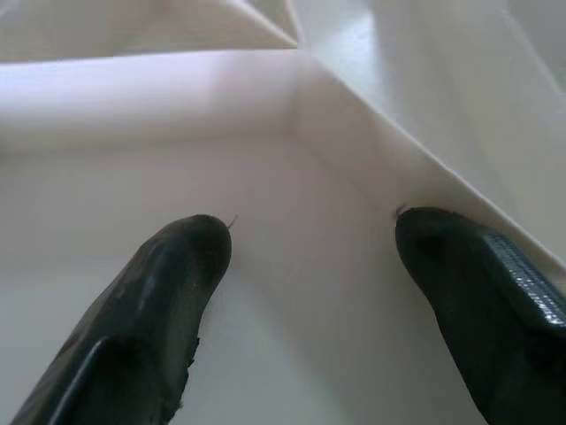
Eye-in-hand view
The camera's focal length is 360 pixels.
Pixel column 251, row 373 has a depth from the camera of 3.4 inches.
As the crow flies, pixel column 331, row 175 to pixel column 251, row 373 is 2.4 inches.
Depth comparison of pixel column 178, row 235 and pixel column 331, row 175: the farther is pixel column 331, row 175.
Looking through the camera, pixel column 411, row 150 is about 3.9 inches away.
The distance between the lens and pixel column 269, row 378 is 3.4 inches.
The range from the camera to pixel column 188, row 264 is 3.0 inches.
